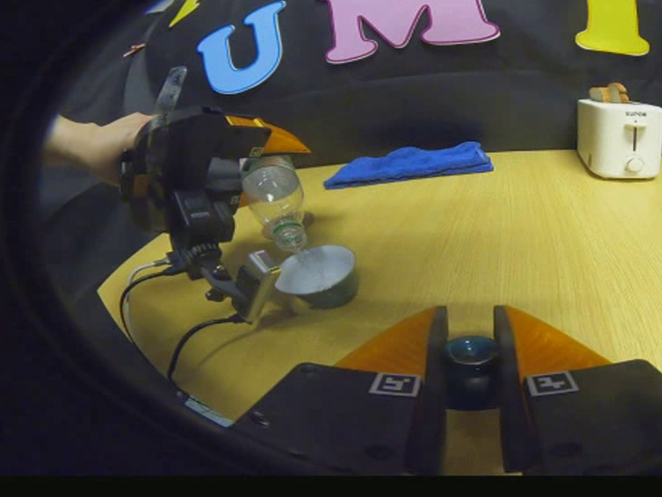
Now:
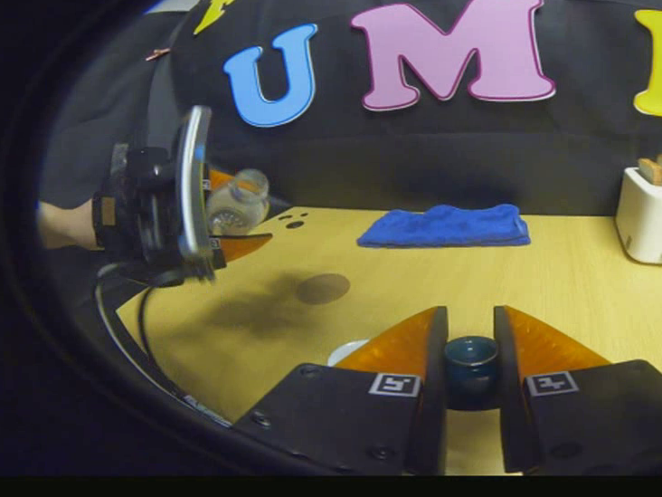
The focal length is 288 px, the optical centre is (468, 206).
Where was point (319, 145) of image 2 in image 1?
[288, 105]
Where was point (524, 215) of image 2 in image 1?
[487, 151]
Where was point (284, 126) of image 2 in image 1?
[253, 89]
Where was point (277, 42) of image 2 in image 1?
[248, 19]
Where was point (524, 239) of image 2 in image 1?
[487, 166]
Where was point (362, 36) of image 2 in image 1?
[325, 5]
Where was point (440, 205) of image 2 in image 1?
[404, 149]
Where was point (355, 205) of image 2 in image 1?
[324, 159]
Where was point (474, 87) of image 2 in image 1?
[426, 35]
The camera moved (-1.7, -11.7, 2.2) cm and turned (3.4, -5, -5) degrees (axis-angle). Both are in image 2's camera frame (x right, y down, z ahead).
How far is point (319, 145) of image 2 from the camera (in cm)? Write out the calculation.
In image 1: (288, 105)
Lens distortion: too large to triangulate
Depth by eye ≈ 59.1 cm
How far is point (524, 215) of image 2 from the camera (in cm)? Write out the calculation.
In image 1: (487, 151)
Lens distortion: too large to triangulate
Depth by eye ≈ 63.8 cm
